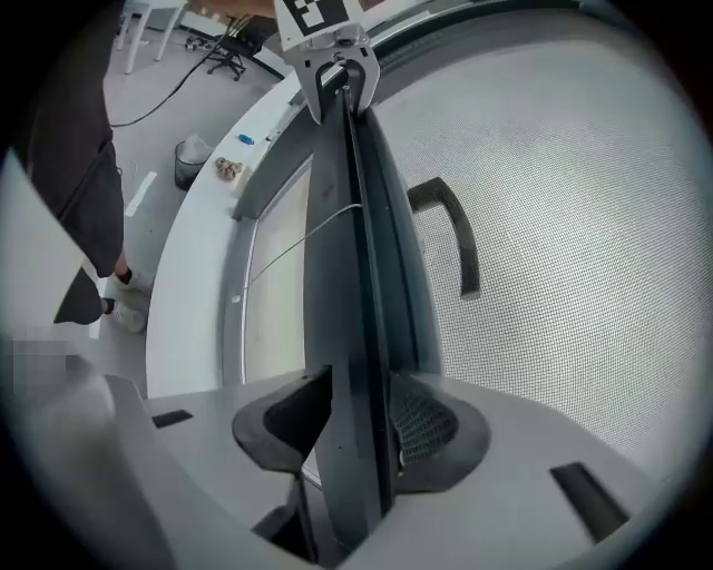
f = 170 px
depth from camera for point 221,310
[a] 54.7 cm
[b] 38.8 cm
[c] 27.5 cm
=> a
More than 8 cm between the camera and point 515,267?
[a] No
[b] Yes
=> b
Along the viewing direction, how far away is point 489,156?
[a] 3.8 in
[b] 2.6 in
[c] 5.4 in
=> c
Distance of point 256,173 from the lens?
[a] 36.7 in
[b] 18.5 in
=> b
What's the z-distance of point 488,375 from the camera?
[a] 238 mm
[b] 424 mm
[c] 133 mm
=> c
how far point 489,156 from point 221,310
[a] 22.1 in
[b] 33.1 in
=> b
